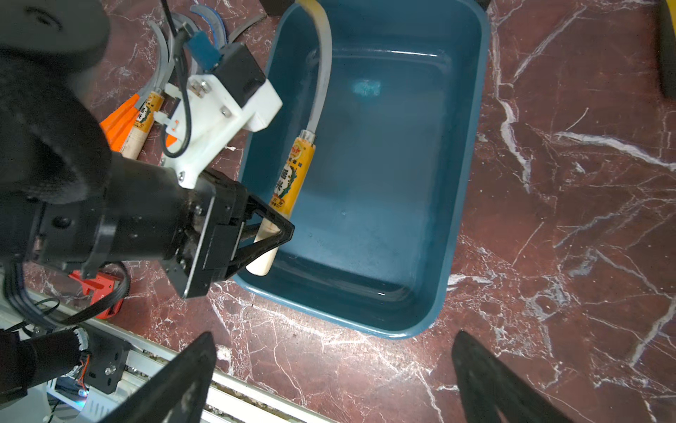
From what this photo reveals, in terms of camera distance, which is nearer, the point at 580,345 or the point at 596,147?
the point at 580,345

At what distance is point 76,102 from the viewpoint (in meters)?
0.07

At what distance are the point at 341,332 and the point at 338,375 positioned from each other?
0.05m

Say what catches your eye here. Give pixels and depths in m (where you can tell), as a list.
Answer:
- grey blade (321, 80)
- aluminium frame rail (256, 394): 0.325 m
- dark teal storage box (467, 146): 0.237 m

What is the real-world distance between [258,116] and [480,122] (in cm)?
28.6

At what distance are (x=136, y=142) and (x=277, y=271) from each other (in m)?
0.33

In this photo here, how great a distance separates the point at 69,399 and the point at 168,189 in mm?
517

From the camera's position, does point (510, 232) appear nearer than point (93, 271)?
No

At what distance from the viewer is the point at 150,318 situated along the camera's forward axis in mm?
377

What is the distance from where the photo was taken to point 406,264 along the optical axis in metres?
0.30

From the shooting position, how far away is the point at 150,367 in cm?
36.5

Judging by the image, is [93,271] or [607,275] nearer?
[93,271]

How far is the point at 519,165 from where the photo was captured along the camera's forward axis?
29.3 cm

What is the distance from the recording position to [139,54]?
459 mm

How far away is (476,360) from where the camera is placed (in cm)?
8.1

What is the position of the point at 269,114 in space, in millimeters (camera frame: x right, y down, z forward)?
(-46, -64, 176)

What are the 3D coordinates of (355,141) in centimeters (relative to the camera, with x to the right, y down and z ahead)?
(3.3, -8.8, 33.5)

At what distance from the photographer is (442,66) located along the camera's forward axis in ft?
1.04
